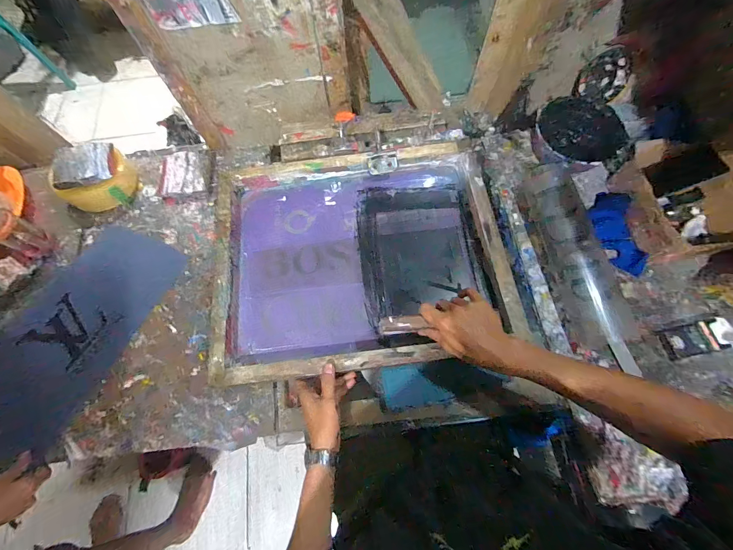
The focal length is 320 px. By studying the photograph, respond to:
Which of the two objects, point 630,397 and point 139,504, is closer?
point 630,397

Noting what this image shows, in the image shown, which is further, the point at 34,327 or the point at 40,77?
the point at 40,77

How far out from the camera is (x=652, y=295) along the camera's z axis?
0.618 meters

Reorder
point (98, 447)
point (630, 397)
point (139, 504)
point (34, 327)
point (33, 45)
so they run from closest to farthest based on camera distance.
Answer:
point (630, 397) < point (98, 447) < point (34, 327) < point (139, 504) < point (33, 45)

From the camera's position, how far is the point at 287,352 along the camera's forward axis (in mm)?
599

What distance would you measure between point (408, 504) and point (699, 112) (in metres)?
0.904

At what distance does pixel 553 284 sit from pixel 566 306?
5.0 centimetres

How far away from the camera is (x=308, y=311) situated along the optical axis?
62.5 cm

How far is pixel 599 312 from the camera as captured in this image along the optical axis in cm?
57.0

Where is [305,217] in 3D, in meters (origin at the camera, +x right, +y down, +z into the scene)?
(-0.133, -0.125, 0.704)

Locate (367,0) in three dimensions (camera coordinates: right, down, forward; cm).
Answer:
(0.2, -52.0, 61.5)

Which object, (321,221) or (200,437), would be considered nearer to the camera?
(200,437)

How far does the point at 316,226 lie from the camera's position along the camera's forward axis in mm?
695

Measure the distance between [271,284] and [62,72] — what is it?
6.628ft

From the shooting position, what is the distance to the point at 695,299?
59.8cm

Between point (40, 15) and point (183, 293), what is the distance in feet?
6.350

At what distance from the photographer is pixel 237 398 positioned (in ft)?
1.914

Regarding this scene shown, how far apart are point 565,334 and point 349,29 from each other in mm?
760

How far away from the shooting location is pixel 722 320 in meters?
0.561

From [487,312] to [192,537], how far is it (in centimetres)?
113.8

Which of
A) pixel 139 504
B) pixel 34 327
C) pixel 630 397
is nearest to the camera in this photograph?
pixel 630 397

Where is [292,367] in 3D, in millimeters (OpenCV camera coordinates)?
(-127, 157, 554)

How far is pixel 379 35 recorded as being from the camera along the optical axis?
677 mm
